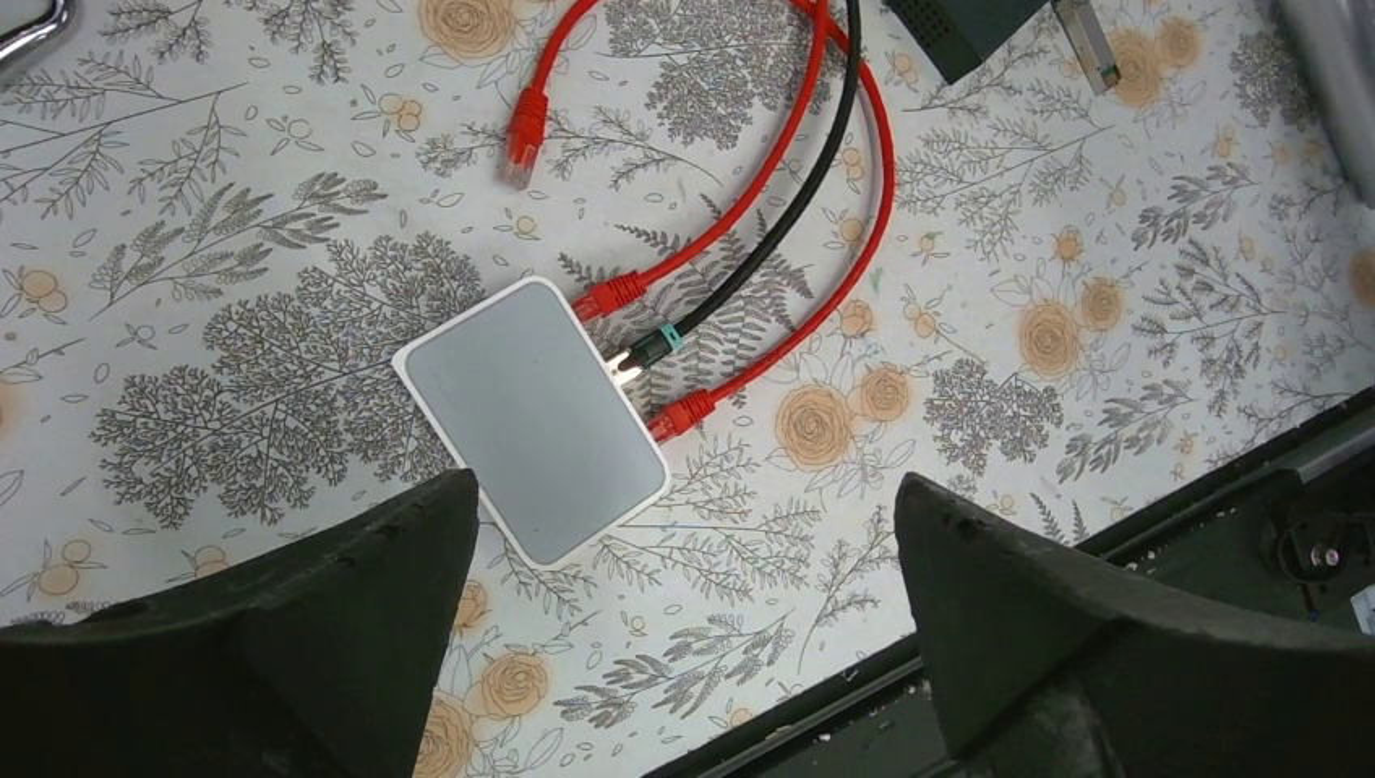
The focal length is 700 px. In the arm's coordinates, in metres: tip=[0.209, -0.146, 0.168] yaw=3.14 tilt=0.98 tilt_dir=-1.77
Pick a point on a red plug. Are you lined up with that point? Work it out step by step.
Red plug: at (532, 106)
Where the gripper would land, going straight down: (586, 469)
Error right in the picture ≈ -0.024 m
Error up in the picture ≈ 0.151 m
Picture right, in the arm's axes = (cos(yaw), sin(yaw)) = (cos(3.14), sin(3.14)) = (-1.000, 0.002)
Picture up, in the arm's axes = (-sin(yaw), cos(yaw)) = (-0.002, -1.000)
Move = error right × picture right + error up × picture up = -0.024 × (-1.000, 0.002) + 0.151 × (-0.002, -1.000) = (0.024, -0.151) m
Target = tip + move = (0.209, -0.146) + (0.024, -0.151) = (0.233, -0.297) m
Distance to move = √(0.024² + (-0.151)²) = 0.153 m
Lined up (within 0.02 m)? 0.153 ≥ 0.02, so no
